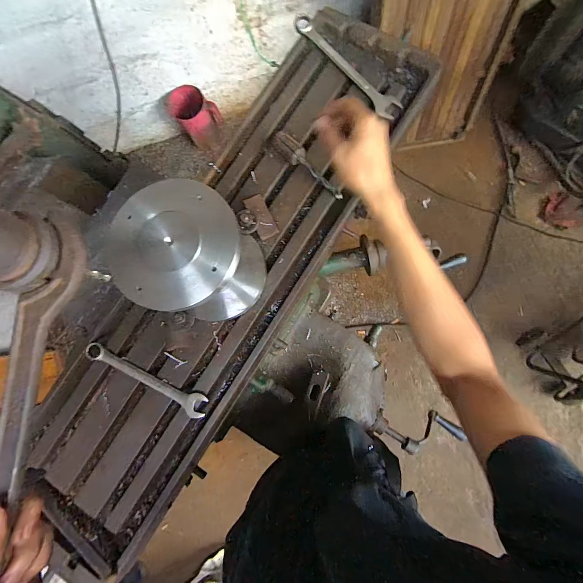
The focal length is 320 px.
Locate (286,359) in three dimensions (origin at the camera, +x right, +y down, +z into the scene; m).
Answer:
(-0.008, 0.145, 0.676)

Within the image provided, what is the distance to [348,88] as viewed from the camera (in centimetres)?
57.9

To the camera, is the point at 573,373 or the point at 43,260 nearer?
the point at 43,260

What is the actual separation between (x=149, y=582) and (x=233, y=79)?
7.095ft

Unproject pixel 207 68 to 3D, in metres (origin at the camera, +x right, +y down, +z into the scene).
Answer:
(-0.355, -0.957, 1.409)

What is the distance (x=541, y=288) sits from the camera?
4.220ft

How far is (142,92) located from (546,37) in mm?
1607

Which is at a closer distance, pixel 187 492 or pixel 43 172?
pixel 43 172

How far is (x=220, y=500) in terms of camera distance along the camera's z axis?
4.560ft

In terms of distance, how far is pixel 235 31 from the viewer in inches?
50.96

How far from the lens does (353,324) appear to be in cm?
143.8

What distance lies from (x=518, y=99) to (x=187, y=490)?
7.284 feet

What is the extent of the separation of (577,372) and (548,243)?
0.56 meters

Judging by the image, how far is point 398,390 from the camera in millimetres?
1360

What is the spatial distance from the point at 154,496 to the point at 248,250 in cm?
42.1

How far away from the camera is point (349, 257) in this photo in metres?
0.62

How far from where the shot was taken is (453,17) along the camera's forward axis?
3.428 feet

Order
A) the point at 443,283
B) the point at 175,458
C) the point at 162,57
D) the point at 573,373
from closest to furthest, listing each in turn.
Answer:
1. the point at 443,283
2. the point at 175,458
3. the point at 573,373
4. the point at 162,57

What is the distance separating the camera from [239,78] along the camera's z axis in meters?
1.48

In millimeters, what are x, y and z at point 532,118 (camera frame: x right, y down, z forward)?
(1044, -742, 1315)

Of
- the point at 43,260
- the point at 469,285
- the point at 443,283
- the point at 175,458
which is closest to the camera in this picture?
the point at 43,260

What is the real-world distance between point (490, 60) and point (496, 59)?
0.02m

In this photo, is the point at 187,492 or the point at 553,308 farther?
the point at 187,492
